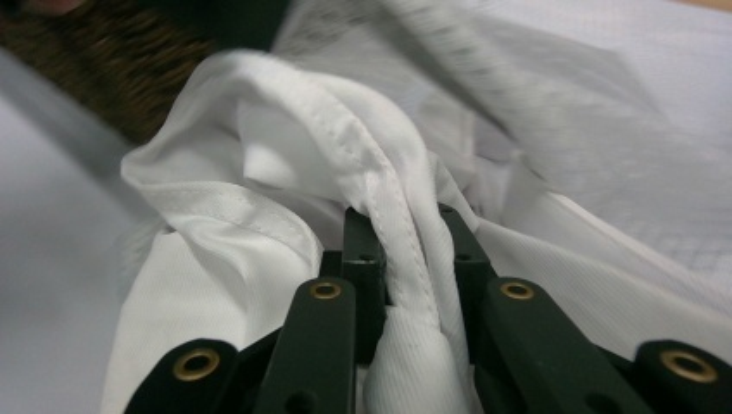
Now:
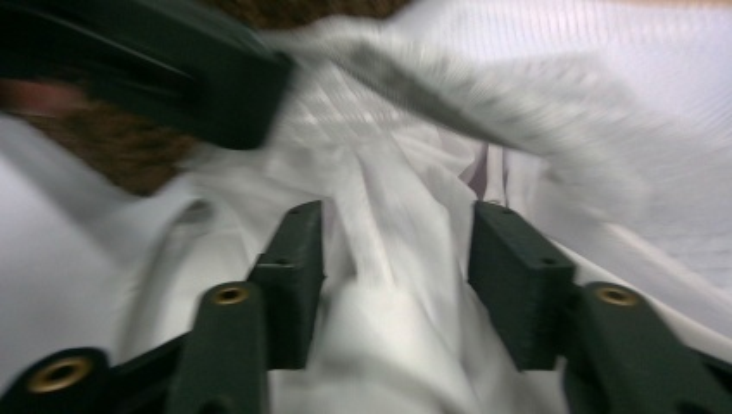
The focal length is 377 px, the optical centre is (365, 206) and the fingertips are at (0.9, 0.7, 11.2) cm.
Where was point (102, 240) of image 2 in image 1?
[117, 194]
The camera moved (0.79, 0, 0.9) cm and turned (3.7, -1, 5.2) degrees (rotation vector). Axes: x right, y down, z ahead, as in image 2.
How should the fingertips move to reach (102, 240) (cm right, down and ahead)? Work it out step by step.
Match in image 1: (117, 194)
Lens distortion: small
Corrected for the turn = (117, 194) rotated by (-3.7, 1, -5.2) degrees = (127, 240)
Parallax in x = 127 - 102 = 25 px
Pixels from centre = 127 - 365 = -238 px
Depth = (focal length × move right - pixels from centre × move ahead) / parallax = (377 × 0.79 - (-238) × 0.9) / 25 = (297.83 - (-214.2)) / 25 = 512.03 / 25 = 20.5 cm
Right of the camera ≈ -14.5 cm
Down from the camera ≈ 1.9 cm
Offset = (right, down, depth) - fingertips = (-14.5, 1.9, 20.5) - (0.9, 0.7, 11.2) = (-15.4, 1.2, 9.3) cm
Is that point where the fingertips would close? no
